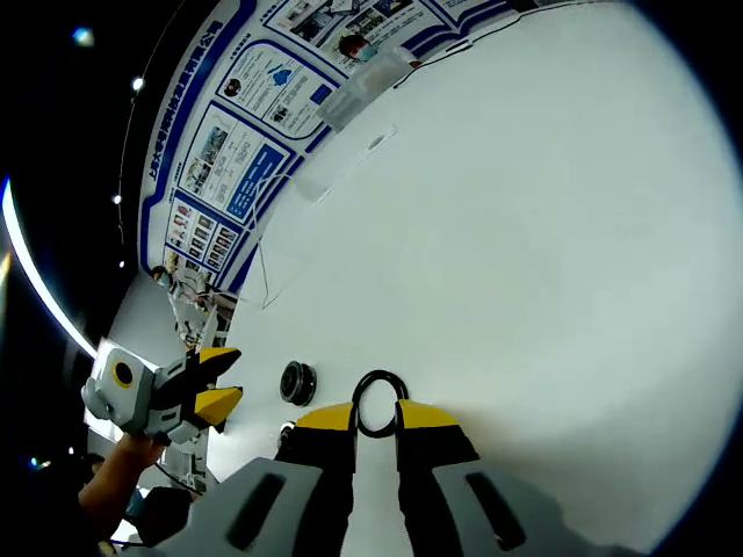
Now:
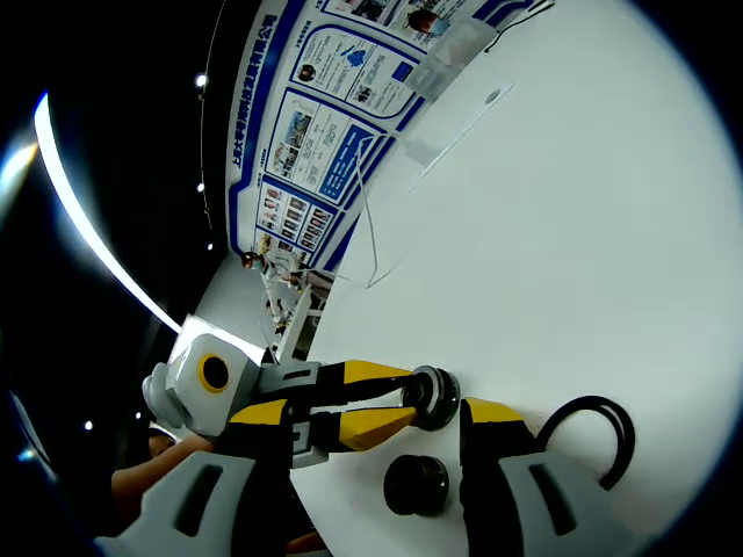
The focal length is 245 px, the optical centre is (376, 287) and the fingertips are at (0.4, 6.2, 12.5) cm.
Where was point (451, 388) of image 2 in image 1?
[309, 376]
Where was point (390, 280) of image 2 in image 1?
[282, 300]
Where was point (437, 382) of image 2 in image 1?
[299, 372]
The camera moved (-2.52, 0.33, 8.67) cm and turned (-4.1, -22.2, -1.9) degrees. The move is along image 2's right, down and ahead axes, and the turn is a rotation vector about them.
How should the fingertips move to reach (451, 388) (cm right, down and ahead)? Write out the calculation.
In image 1: (309, 376)
Lens distortion: too large to triangulate
Depth by eye: about 13.6 cm
Right of the camera: about 4.6 cm
Down from the camera: about 6.2 cm
Offset = (right, down, depth) - fingertips = (4.6, 6.2, 13.6) - (0.4, 6.2, 12.5) = (4.2, 0.0, 1.1) cm
If I closed now, would that point be between the fingertips? maybe
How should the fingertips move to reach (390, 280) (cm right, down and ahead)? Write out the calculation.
In image 1: (282, 300)
Lens distortion: too large to triangulate
Depth by eye: about 34.5 cm
Right of the camera = (x - centre x) * depth / focal length = (390 - 376) * 34.5 / 245 = 2.0 cm
Down from the camera = (y - centre y) * depth / focal length = (280 - 287) * 34.5 / 245 = -1.0 cm
Offset = (right, down, depth) - fingertips = (2.0, -1.0, 34.5) - (0.4, 6.2, 12.5) = (1.6, -7.2, 22.0) cm
If I closed now, would that point be between the fingertips? no
